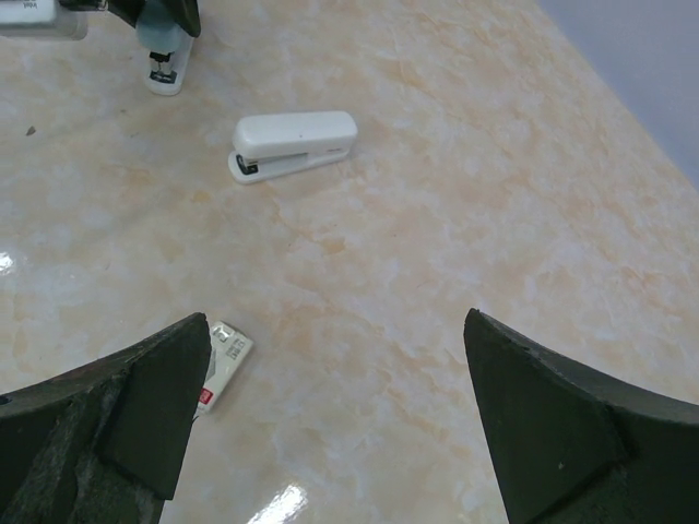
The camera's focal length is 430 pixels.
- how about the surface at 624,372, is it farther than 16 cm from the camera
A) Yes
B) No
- A
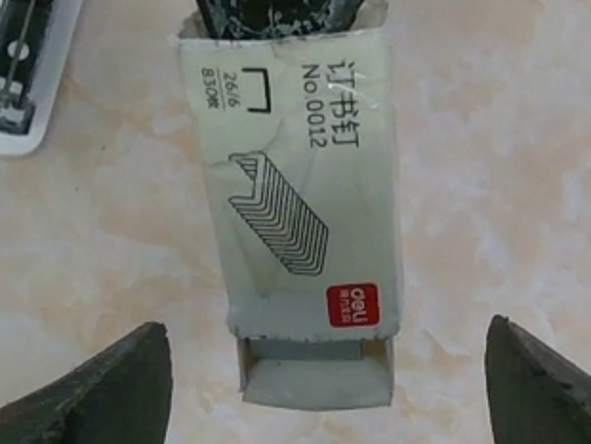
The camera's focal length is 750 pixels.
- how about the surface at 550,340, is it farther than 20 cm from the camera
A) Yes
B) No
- A
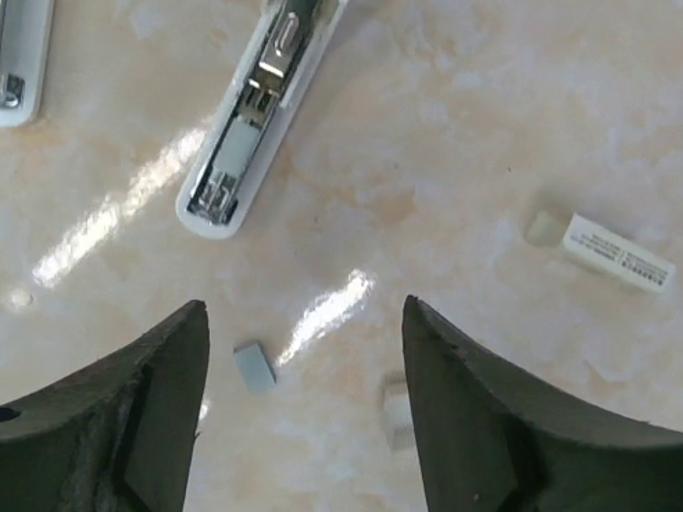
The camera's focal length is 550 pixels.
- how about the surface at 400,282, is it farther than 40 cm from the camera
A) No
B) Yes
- A
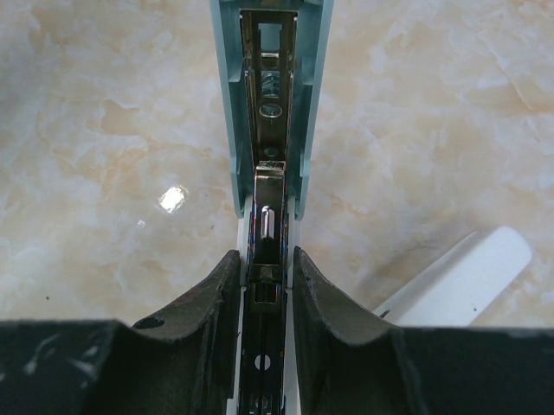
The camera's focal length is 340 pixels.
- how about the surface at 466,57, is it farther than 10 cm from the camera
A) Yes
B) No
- A
